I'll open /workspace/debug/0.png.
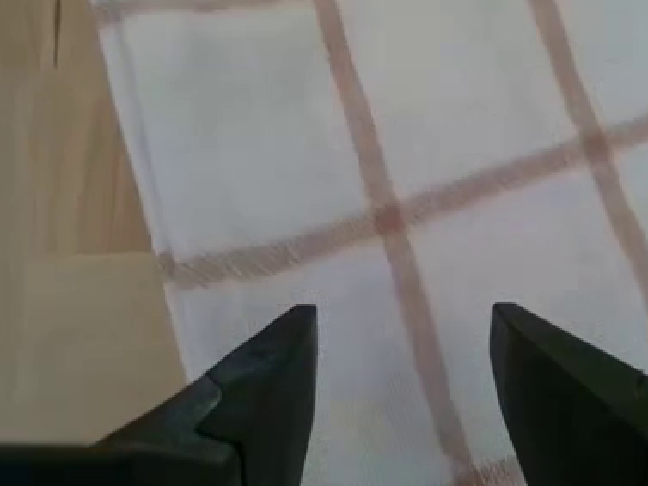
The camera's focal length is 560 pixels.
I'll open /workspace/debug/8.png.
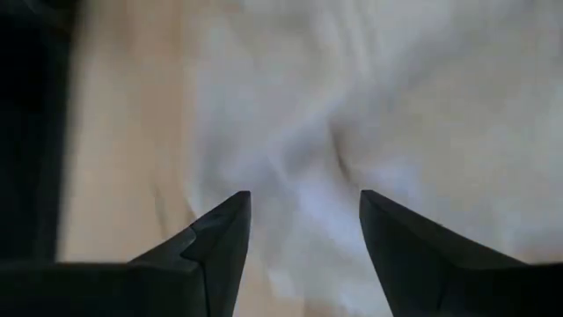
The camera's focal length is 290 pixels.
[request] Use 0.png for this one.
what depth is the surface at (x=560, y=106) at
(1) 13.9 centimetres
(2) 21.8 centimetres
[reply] 1
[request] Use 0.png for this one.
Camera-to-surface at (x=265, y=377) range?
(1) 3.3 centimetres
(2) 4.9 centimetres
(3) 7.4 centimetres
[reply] 3
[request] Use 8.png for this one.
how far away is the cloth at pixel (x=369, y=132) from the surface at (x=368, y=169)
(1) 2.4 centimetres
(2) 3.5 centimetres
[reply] 1
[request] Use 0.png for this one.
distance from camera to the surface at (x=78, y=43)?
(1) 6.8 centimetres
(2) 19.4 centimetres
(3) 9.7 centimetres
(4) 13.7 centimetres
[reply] 4
